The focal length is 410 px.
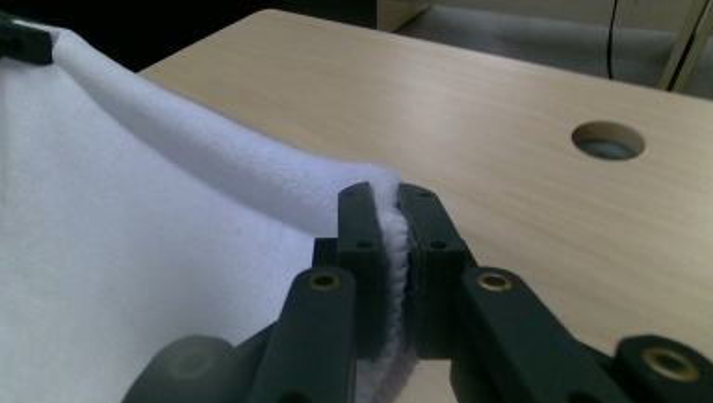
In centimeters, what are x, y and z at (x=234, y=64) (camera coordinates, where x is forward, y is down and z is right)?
(51.5, -17.8, -15.8)

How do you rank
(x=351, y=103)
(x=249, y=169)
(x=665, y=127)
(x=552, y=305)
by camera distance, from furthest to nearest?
1. (x=351, y=103)
2. (x=665, y=127)
3. (x=552, y=305)
4. (x=249, y=169)

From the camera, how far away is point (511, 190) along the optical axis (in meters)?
0.288

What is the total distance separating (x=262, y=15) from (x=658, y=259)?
0.600 metres

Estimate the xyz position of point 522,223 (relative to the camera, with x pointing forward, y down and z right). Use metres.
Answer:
(0.267, 0.015, 0.109)

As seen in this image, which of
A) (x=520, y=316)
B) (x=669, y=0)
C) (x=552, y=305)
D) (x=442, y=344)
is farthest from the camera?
(x=669, y=0)

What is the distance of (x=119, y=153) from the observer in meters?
0.230

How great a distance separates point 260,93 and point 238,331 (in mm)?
342

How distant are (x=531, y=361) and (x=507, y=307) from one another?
12 mm

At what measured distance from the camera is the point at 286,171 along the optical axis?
0.534 feet

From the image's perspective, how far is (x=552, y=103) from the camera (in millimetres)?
350

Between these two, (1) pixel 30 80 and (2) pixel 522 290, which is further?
(1) pixel 30 80

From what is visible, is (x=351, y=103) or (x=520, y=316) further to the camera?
(x=351, y=103)

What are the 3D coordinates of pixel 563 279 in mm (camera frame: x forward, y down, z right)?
(235, 45, 119)

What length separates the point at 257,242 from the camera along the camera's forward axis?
168 mm

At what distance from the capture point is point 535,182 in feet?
0.950

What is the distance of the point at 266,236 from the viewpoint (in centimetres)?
16.7

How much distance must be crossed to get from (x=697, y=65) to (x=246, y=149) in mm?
1561

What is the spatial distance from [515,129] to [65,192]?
326 millimetres

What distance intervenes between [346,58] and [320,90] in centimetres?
7.2

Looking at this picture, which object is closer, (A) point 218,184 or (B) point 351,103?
(A) point 218,184

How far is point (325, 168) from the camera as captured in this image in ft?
0.524

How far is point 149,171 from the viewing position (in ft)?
0.697
